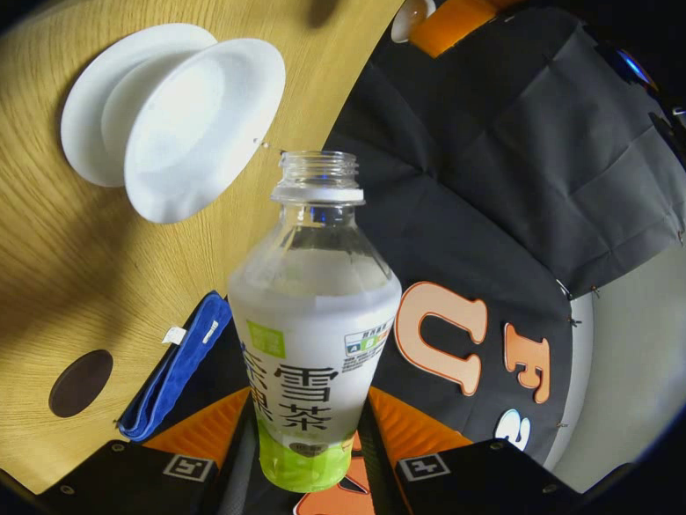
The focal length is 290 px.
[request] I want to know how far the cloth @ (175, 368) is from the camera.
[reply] Roughly 387 mm.
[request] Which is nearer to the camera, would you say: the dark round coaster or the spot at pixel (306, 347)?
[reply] That would be the spot at pixel (306, 347).
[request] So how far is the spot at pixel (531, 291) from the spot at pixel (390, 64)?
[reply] I get 961 mm.
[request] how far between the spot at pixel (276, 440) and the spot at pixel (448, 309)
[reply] My estimate is 690 mm.
